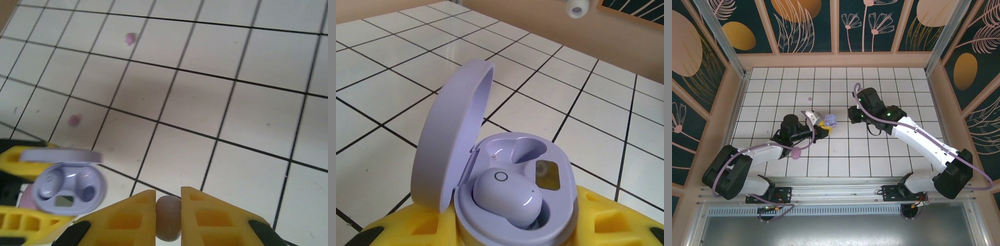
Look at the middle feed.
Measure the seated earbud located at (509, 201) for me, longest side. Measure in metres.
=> 0.020
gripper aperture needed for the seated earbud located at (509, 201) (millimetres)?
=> 14
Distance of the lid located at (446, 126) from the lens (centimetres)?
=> 5.6
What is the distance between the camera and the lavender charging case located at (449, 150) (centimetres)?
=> 5.5
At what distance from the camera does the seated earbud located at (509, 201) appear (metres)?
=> 0.066
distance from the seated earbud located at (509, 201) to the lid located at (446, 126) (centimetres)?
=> 2.8
